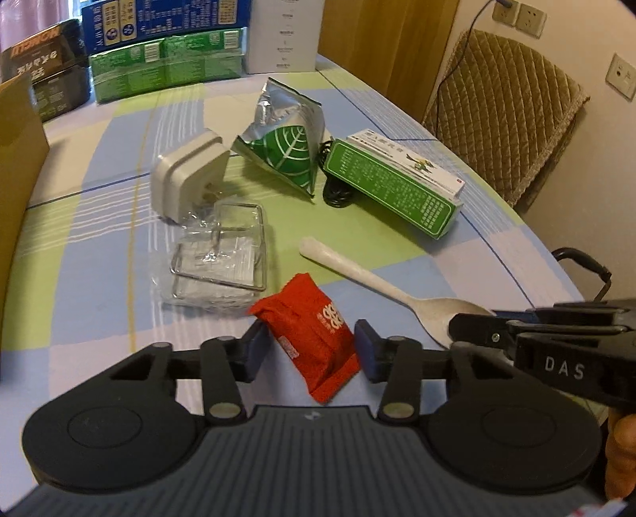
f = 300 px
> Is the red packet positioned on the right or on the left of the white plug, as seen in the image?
Right
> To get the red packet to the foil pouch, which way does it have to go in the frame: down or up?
Up
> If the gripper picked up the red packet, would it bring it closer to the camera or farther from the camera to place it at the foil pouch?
Farther
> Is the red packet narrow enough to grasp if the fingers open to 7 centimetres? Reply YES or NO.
YES
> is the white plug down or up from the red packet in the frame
Up
